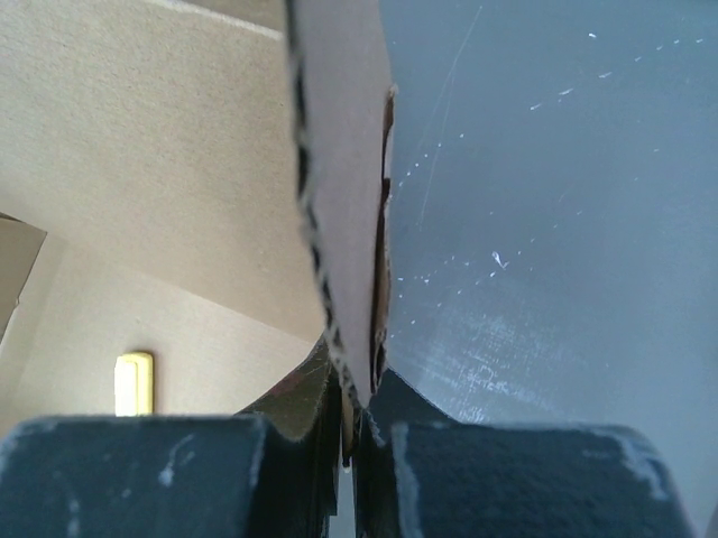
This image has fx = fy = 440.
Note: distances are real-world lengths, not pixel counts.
distance from the point at (486, 30) to the point at (695, 79)?
=> 13.9 centimeters
What's the camera depth reading for the point at (625, 126)?
=> 28.7 centimeters
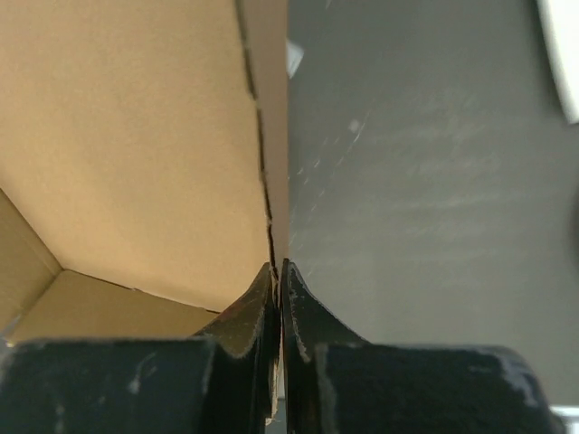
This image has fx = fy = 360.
distance from the point at (447, 325) to the point at (465, 182)?
=> 15.1 centimeters
What's the camera depth reading for the point at (475, 85)?
=> 29.3 centimeters
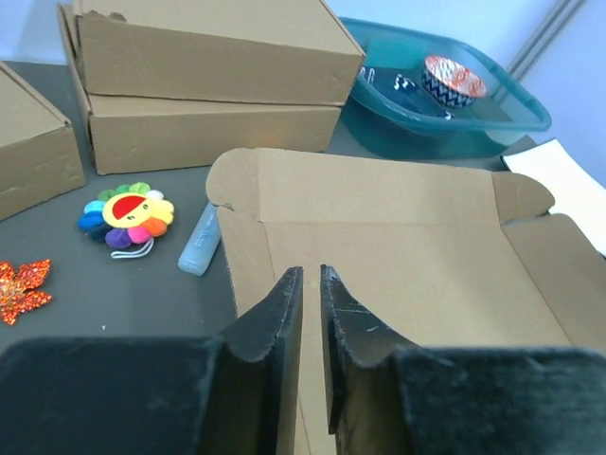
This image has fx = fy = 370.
distance from the point at (185, 170) to the point at (227, 228)?
=> 18.0 centimeters
What's the camera depth reading for the point at (433, 328)?
=> 27.3 centimeters
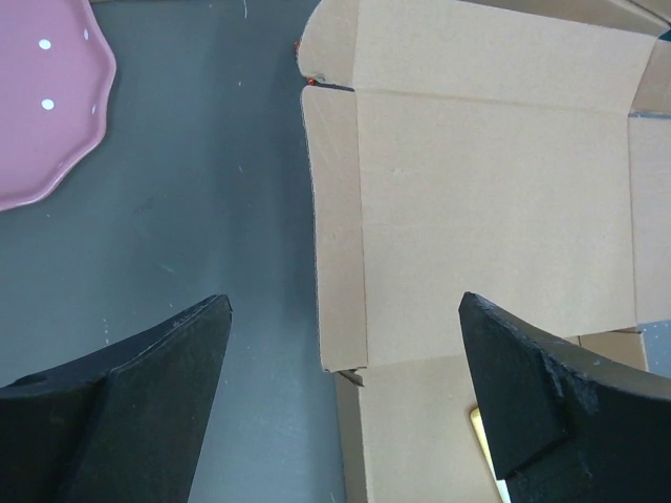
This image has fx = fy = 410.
distance from the point at (572, 163) to the point at (446, 234)?
=> 13.3 centimeters
What's the camera depth reading for the point at (279, 46)?
=> 33.1 centimeters
